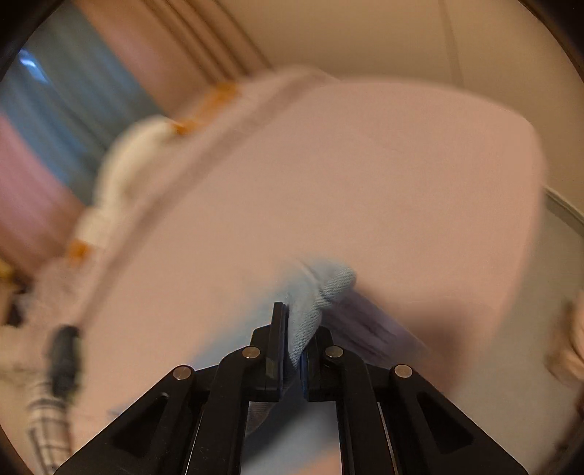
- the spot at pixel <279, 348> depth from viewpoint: 7.9 cm
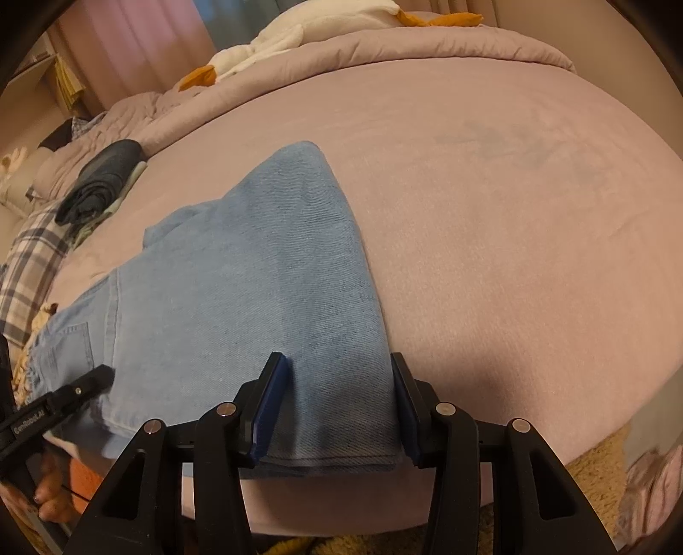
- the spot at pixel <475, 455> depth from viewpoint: 5.2 cm
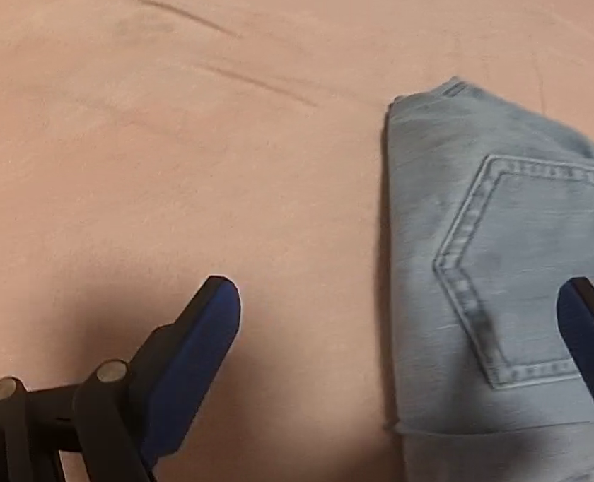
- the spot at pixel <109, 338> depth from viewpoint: 14.1 cm
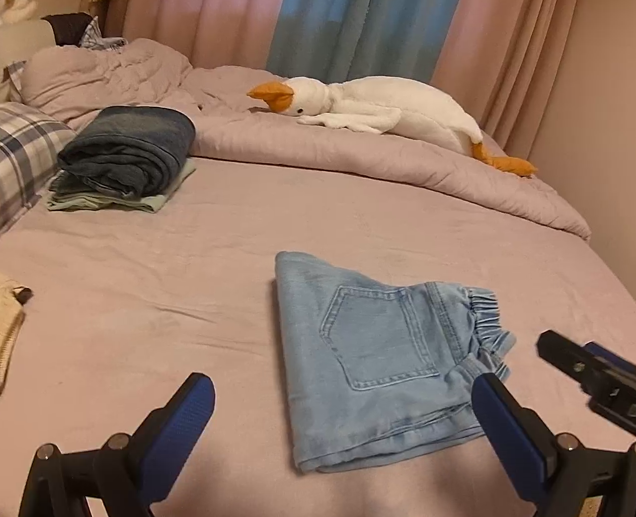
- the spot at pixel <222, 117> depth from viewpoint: 57.3 cm
